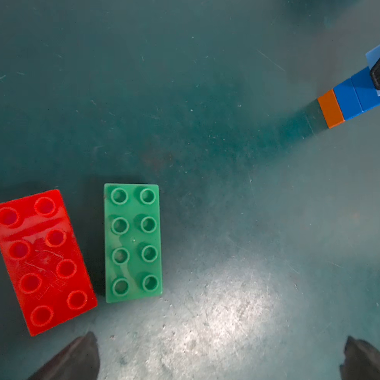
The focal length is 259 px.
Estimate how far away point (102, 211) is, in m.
0.162
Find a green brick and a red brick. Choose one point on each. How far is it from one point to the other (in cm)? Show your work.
Green brick: at (133, 242), depth ≈ 15.1 cm
Red brick: at (41, 260), depth ≈ 13.2 cm
Difference across the image ≈ 4.1 cm
Depth difference = 15.1 − 13.2 = 1.9 cm
Distance = √(difference across the image² + depth difference²) = √(4.1² + 1.9²) = 4.5 cm
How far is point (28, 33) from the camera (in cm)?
15.5
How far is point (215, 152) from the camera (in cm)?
20.1
